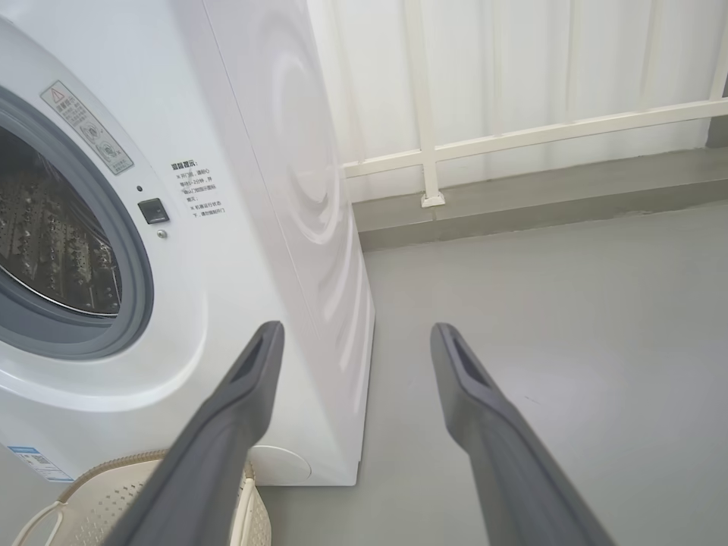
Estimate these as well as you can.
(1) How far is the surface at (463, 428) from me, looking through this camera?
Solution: 8.3 cm, roughly.
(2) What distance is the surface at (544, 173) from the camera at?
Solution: 127.4 cm, roughly.
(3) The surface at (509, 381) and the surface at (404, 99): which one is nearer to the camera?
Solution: That's the surface at (509, 381).
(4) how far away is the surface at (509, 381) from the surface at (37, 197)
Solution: Best guess: 91.9 cm.
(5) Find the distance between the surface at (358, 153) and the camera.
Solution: It's about 120.6 cm away.
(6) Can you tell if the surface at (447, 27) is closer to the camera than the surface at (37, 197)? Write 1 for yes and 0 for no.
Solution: 0
